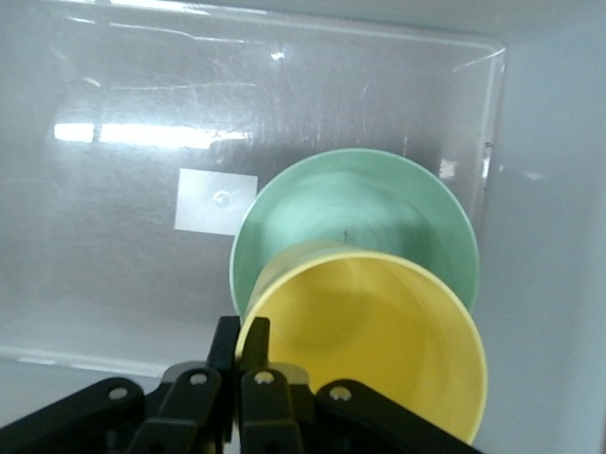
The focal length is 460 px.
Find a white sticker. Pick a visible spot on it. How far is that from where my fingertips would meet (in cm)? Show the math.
Where the fingertips would meet: pixel (242, 362), depth ≈ 16.4 cm
White sticker: pixel (215, 200), depth ≈ 26.6 cm
Ahead = object depth - fingertip depth = 26.6 - 16.4 = 10.2 cm
Right of the fingertips ≈ -2.2 cm
Down from the fingertips ≈ -5.5 cm
Straight-line distance = √(ahead² + right² + down²) = √(10.2² + (-2.2)² + (-5.5)²) = 11.8 cm
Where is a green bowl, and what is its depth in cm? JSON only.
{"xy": [371, 200], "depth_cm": 26.5}
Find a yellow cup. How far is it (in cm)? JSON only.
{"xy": [366, 316], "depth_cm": 21.1}
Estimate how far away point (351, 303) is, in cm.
21.5
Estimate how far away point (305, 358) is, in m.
0.21
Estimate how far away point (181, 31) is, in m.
0.26
